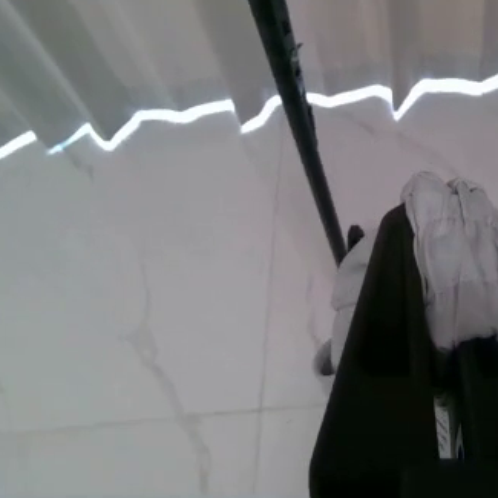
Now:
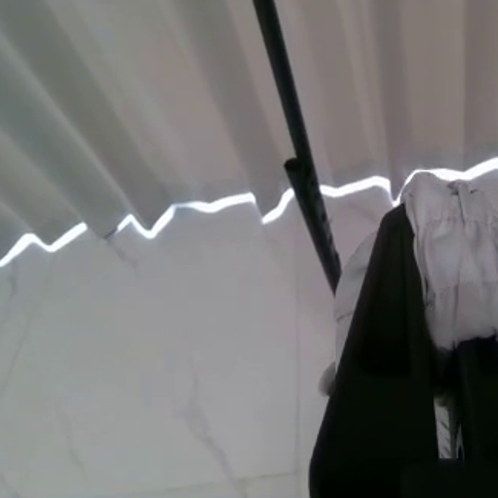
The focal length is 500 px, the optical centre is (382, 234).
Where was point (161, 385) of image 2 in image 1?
[107, 305]
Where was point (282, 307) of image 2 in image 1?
[257, 223]
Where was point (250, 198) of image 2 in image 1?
[229, 106]
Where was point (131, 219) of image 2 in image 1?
[87, 130]
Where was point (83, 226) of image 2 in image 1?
[31, 135]
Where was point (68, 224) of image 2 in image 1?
[13, 130]
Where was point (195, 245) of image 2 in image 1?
[161, 155]
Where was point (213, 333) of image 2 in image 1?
[174, 249]
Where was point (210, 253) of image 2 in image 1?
[178, 163]
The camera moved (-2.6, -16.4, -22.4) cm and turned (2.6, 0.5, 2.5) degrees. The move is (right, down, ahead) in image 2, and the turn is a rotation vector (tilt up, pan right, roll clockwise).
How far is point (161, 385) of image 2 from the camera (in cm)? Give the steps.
Match in image 1: (107, 305)
Lens distortion: small
Without the rotation = (107, 305) rotated by (-2.6, -0.5, -2.5) degrees = (103, 341)
Shift in x = 103 - 161 = -58 px
Pixels from centre = 103 - 382 = -279 px
Depth = (focal length · move right - pixels from centre · move ahead) / shift = (500 · (-2.6) - (-279) · (-22.4)) / (-58) = (-1300 - 6249.6) / (-58) = -7549.6 / (-58) = 130.2 cm
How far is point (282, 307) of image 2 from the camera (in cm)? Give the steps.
Match in image 1: (257, 223)
Lens distortion: small
Without the rotation = (257, 223) rotated by (-2.6, -0.5, -2.5) degrees = (252, 251)
Shift in y = 251 - 307 = -56 px
Pixels from centre = 251 - 234 = 17 px
Depth = (focal length · move down - pixels from centre · move ahead) / shift = (500 · (-16.4) - 17 · (-22.4)) / (-56) = (-8200 - (-380.8)) / (-56) = -7819.2 / (-56) = 139.6 cm
